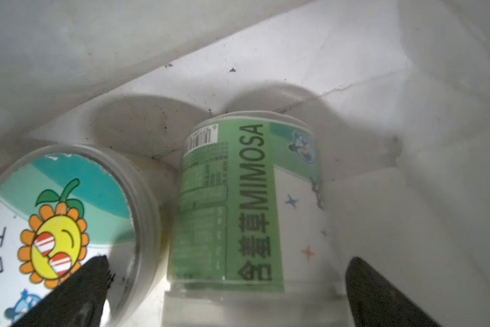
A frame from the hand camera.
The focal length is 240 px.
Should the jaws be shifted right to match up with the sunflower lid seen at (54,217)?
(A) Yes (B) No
B

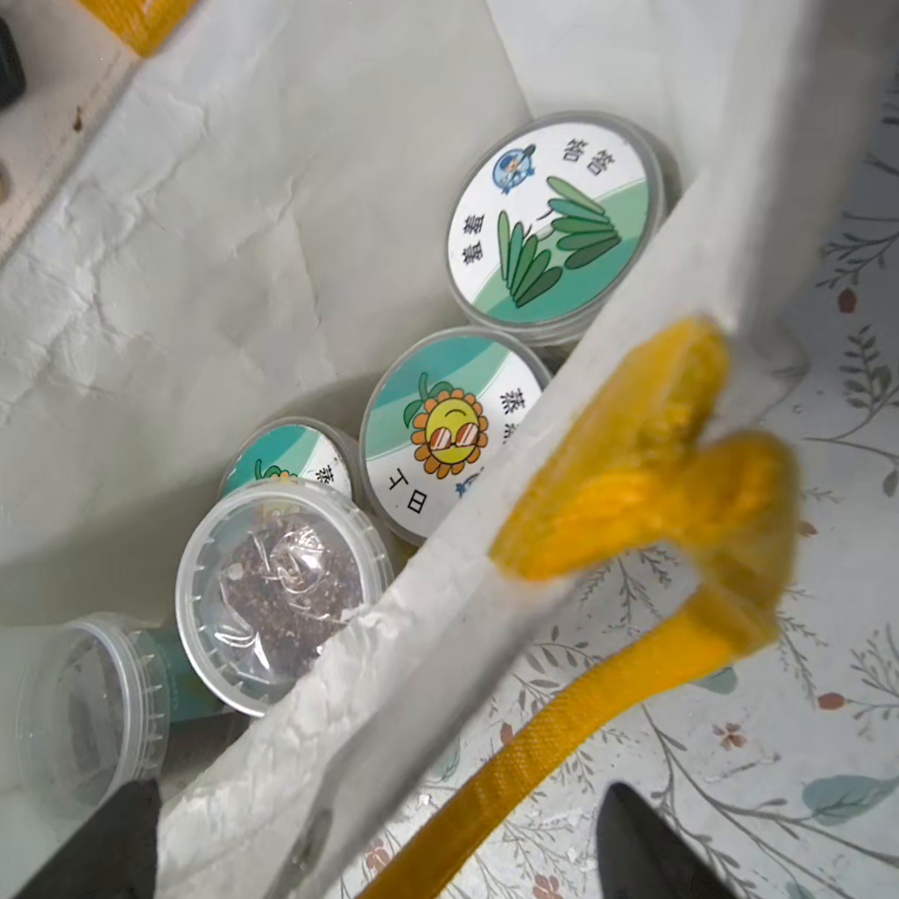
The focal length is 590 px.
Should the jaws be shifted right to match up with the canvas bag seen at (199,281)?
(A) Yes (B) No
B

